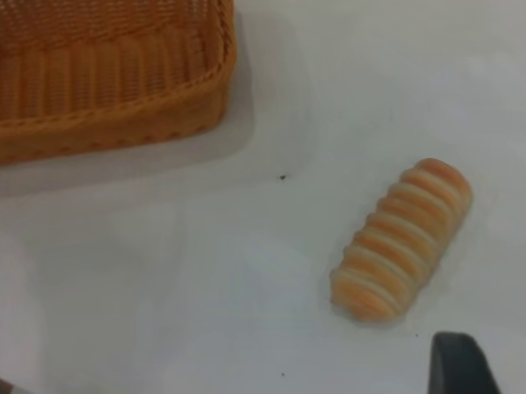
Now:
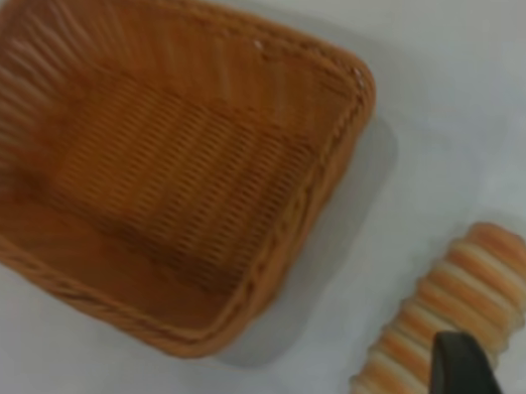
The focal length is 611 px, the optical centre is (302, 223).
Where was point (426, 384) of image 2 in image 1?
[393, 262]
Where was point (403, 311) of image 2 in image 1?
[371, 218]
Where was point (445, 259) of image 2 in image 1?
[401, 182]
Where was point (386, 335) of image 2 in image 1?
[359, 235]
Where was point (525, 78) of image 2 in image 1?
[447, 76]
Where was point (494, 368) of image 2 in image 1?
[439, 264]
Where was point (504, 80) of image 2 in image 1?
[431, 77]
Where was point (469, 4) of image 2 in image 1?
[402, 28]
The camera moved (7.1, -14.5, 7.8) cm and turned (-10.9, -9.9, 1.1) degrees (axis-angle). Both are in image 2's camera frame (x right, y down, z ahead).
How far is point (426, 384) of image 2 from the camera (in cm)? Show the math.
Same point in image 1: (393, 262)
Lens distortion: small
Without the rotation = (393, 262) rotated by (10.9, 9.9, -1.1) degrees = (506, 141)
Shift in y = 141 - 384 = -243 px
Pixels from centre = 141 - 223 = -82 px
Depth = (focal length · move down - pixels from centre · move ahead) / shift = (611 · (-14.5) - (-82) · 7.8) / (-243) = (-8859.5 - (-639.6)) / (-243) = -8219.9 / (-243) = 33.8 cm
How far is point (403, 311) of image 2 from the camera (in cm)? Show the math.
Same point in image 1: (371, 218)
Lens distortion: small
Without the rotation = (371, 218) rotated by (10.9, 9.9, -1.1) degrees = (483, 95)
Shift in y = 95 - 311 = -216 px
Pixels from centre = 95 - 223 = -128 px
Depth = (focal length · move down - pixels from centre · move ahead) / shift = (611 · (-14.5) - (-128) · 7.8) / (-216) = (-8859.5 - (-998.4)) / (-216) = -7861.1 / (-216) = 36.4 cm
